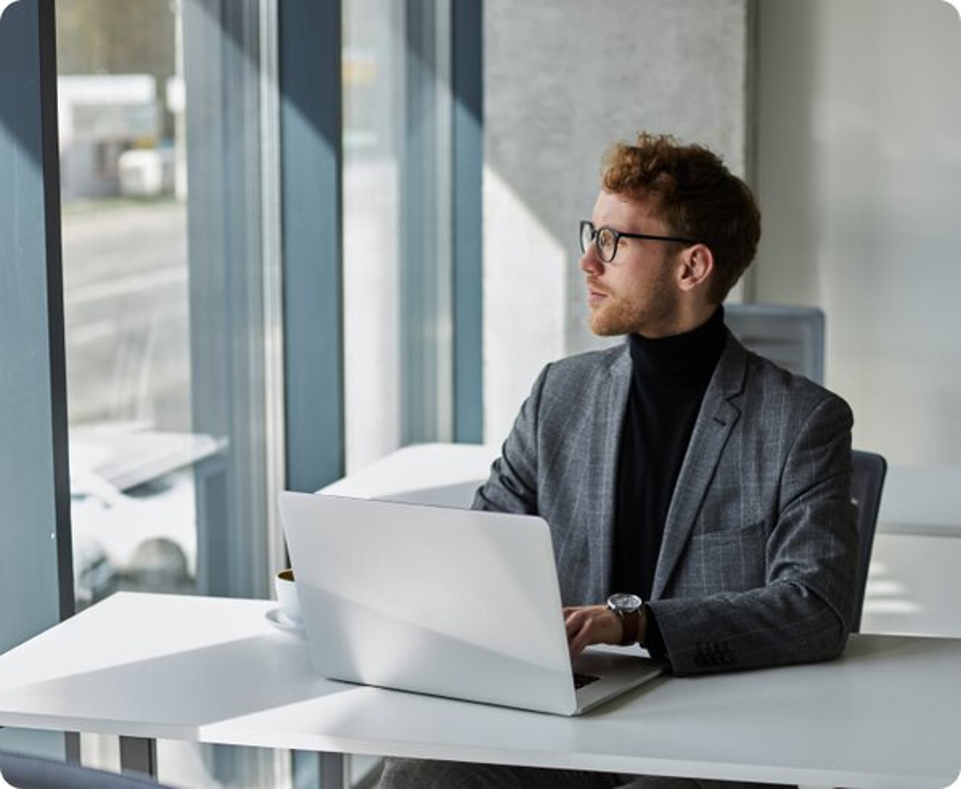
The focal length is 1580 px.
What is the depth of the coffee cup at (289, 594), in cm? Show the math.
Edge pixels: (285, 569), (294, 627)
Real size ≈ 8.6 cm
Size in pixels = √((294 - 285)² + (627 - 569)²) = 59 px
Depth = focal length · real size / size in pixels = 1580 · 8.6 / 59 = 230.3 cm
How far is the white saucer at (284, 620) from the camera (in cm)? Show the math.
Edge pixels: (269, 609), (298, 634)
Real size ≈ 5.7 cm
Size in pixels = √((298 - 269)² + (634 - 609)²) = 38 px
Depth = focal length · real size / size in pixels = 1580 · 5.7 / 38 = 237.0 cm
